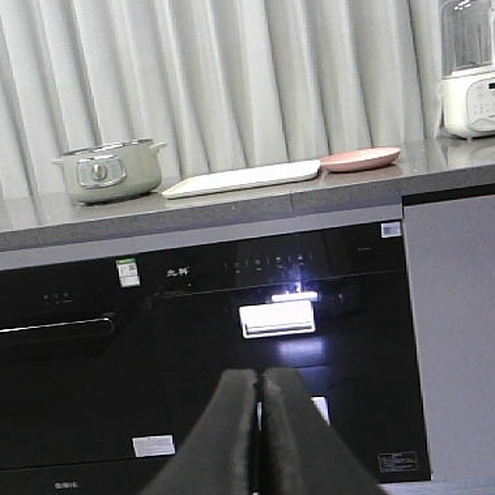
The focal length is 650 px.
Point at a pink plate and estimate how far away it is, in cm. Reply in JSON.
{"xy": [379, 157], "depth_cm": 145.6}
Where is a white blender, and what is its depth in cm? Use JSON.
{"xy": [483, 79], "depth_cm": 163.2}
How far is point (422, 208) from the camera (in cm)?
132.5
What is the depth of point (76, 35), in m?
1.956
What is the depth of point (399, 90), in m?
1.861
